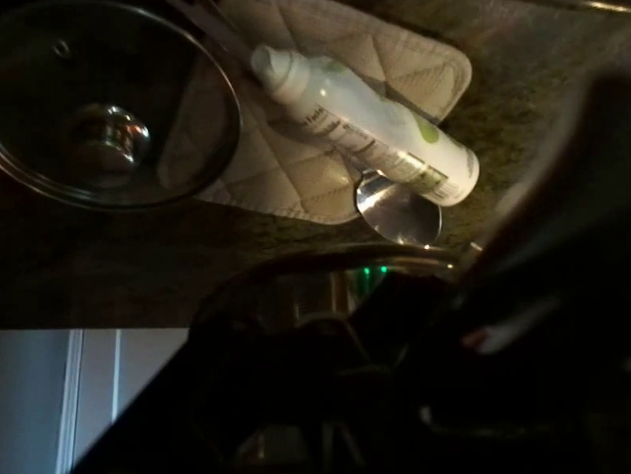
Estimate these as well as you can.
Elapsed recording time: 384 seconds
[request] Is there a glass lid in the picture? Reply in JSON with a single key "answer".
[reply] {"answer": "yes"}
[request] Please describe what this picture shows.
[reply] A dimly lit countertop holds a spray can lying on quilted fabric, with a round lid and a shiny metal piece nearby and dark shapes in the foreground.
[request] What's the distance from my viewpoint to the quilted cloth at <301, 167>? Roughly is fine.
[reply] 479mm
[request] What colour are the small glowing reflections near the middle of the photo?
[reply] Bright green
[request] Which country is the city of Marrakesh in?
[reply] Marrakesh is in Morocco.
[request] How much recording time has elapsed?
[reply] The elapsed recording time is 384 seconds.
